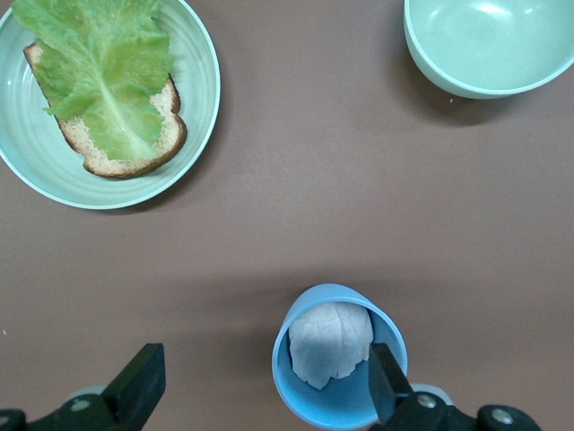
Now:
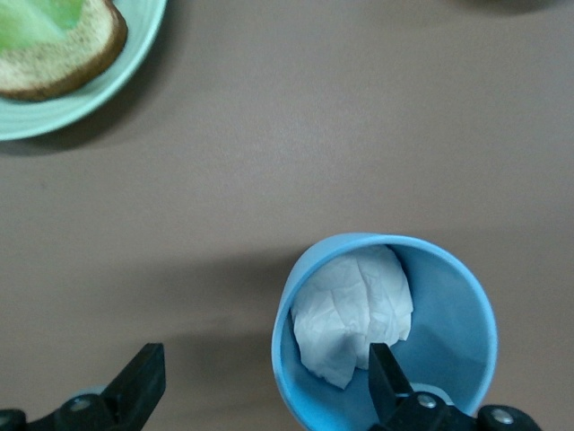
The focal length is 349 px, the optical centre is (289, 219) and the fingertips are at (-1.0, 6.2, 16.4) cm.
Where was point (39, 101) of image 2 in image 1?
[125, 179]
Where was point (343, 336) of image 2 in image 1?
[323, 354]
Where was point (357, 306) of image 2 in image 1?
[334, 335]
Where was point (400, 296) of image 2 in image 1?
[364, 329]
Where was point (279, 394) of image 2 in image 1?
[276, 388]
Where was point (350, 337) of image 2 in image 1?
[328, 355]
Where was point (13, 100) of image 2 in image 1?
[110, 178]
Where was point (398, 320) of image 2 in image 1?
[362, 346]
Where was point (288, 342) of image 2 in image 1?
[284, 355]
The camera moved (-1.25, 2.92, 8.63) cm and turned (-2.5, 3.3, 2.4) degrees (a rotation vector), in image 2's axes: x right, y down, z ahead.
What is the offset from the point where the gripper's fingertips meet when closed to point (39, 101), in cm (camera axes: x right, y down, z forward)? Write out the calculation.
In image 1: (125, 179)
Lens distortion: small
With the camera's turn undone = (125, 179) rotated by (2.5, -3.3, -2.4) degrees = (97, 170)
Parallax in y = 170 − 101 = 69 px
Pixels from centre = 170 − 219 = -49 px
Depth = (focal length × move down − pixels from centre × move ahead) / parallax = (349 × 2.92 − (-49) × 8.63) / 69 = (1019.08 − (-422.87)) / 69 = 1441.95 / 69 = 20.9 cm
Right of the camera ≈ -15.2 cm
Down from the camera ≈ -7.1 cm
Offset = (right, down, depth) − fingertips = (-15.2, -7.1, 20.9) − (-1.0, 6.2, 16.4) = (-14.2, -13.3, 4.5) cm
If I closed now, would that point be between the fingertips? no
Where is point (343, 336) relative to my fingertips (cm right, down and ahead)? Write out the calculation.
In image 1: (323, 354)
Lens distortion: small
With the camera's turn undone = (323, 354) rotated by (2.5, -3.3, -2.4) degrees = (308, 335)
Parallax in x = 308 − 343 = -35 px
Pixels from centre = 308 − 289 = 19 px
Depth = (focal length × move right − pixels from centre × move ahead) / parallax = (349 × (-1.25) − 19 × 8.63) / (-35) = (-436.25 − 163.97) / (-35) = -600.22 / (-35) = 17.1 cm
Right of the camera = (x − centre x) × depth / focal length = (343 − 289) × 17.1 / 349 = 2.6 cm
Down from the camera = (y − centre y) × depth / focal length = (336 − 219) × 17.1 / 349 = 5.7 cm
Offset = (right, down, depth) − fingertips = (2.6, 5.7, 17.1) − (-1.0, 6.2, 16.4) = (3.6, -0.5, 0.7) cm
If I closed now, would that point be between the fingertips? maybe
